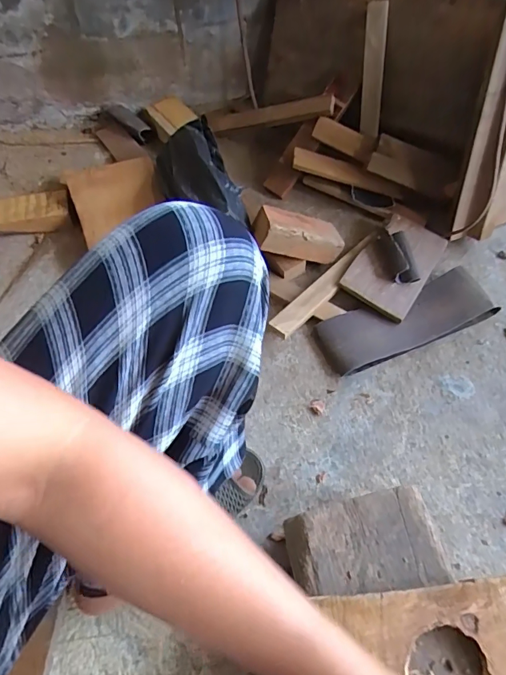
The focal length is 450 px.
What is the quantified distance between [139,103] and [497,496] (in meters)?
1.032

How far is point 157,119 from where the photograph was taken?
0.993m

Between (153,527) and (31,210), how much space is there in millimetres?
778

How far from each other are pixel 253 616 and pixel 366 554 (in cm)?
25.8

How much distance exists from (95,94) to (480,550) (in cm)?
113.4

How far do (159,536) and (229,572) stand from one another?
0.042 m

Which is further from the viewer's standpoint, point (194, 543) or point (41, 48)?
point (41, 48)

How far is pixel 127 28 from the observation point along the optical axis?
0.906 meters

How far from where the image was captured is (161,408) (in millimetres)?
313

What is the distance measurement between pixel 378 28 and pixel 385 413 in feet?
2.251

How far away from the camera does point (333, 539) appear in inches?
18.04

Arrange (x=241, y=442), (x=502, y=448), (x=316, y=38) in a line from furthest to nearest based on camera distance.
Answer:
(x=316, y=38) > (x=502, y=448) > (x=241, y=442)

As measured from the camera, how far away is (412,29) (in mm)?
800

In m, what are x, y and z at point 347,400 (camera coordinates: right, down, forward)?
(0.143, 0.096, 0.682)

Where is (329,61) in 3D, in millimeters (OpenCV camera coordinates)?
(151, -548, 884)

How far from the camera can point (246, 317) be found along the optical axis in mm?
328

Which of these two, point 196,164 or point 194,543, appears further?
point 196,164

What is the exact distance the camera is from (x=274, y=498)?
24.11 inches

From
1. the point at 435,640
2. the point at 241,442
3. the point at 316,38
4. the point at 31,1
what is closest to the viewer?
the point at 435,640

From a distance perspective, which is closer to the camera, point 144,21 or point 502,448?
point 502,448

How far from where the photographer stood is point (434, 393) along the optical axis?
0.681 meters

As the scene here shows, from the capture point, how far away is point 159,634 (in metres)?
0.537

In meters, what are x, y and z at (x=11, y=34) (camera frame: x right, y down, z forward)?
(-0.453, -0.567, 0.843)
